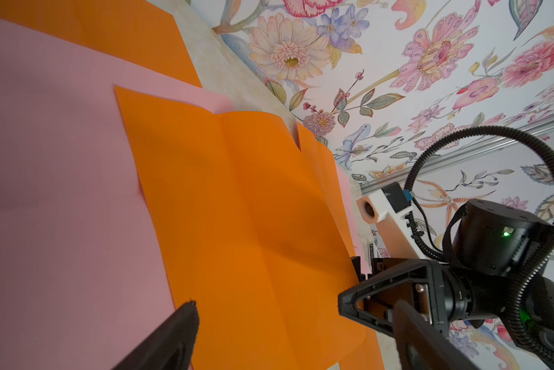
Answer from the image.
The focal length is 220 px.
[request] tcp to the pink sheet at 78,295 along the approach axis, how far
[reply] About 19 mm, forward only.
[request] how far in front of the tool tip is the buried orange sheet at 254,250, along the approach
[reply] About 126 mm.
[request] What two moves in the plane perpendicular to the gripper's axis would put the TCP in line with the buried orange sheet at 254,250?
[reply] It's 46 mm left and 76 mm down in the gripper's frame.
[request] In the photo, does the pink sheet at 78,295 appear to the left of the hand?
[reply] yes
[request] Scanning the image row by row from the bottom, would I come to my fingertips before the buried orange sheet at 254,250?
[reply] Yes.
